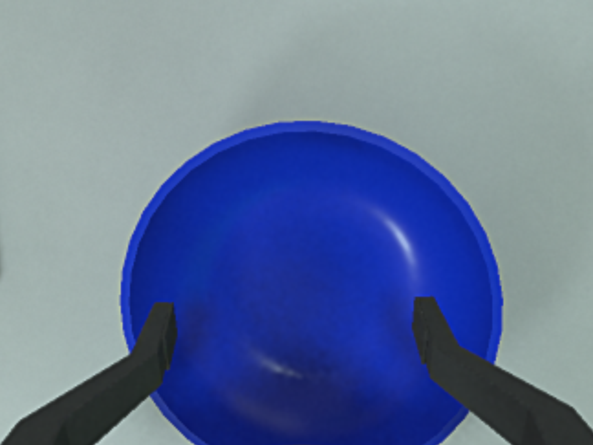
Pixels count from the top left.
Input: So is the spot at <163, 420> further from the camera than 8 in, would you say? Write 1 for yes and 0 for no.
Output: 1
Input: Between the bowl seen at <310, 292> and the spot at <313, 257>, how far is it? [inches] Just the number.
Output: 0.5
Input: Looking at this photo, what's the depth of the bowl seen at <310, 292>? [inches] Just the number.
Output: 9.3
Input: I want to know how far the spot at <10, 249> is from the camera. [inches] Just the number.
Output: 9.9
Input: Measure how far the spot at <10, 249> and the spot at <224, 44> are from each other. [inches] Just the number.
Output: 4.4
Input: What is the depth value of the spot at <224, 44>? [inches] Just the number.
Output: 9.0
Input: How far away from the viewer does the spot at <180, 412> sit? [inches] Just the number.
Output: 8.6
